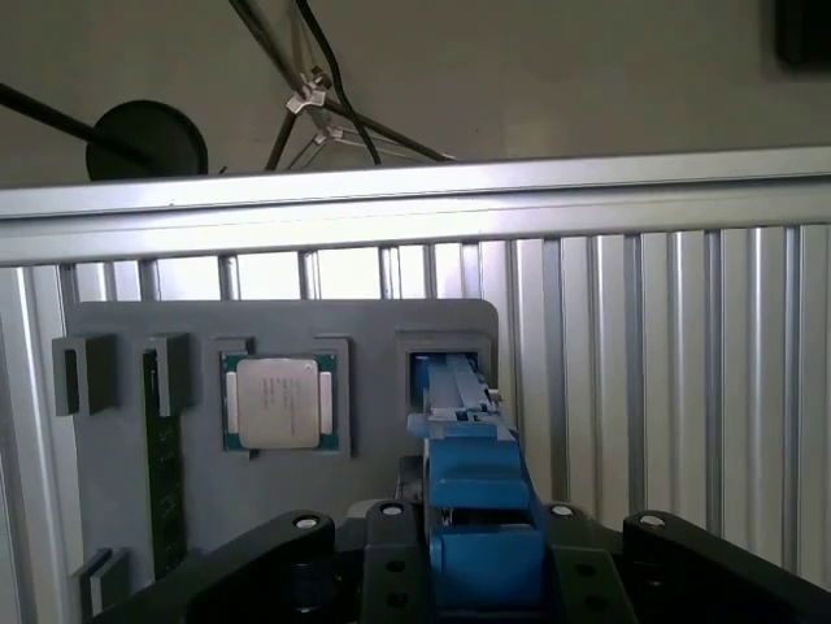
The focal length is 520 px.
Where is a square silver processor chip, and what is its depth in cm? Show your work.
Location: (278, 390)
Opposite edges: (278, 359), (278, 447)
Apparent span = 447 - 359 = 88 px
Physical span ≈ 4.2 cm
Distance from the camera = focal length × physical span / apparent span = 520 × 4.2 / 88 = 24.8 cm
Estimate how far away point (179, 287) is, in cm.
25.2
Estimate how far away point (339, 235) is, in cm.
25.1
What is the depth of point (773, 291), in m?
0.262
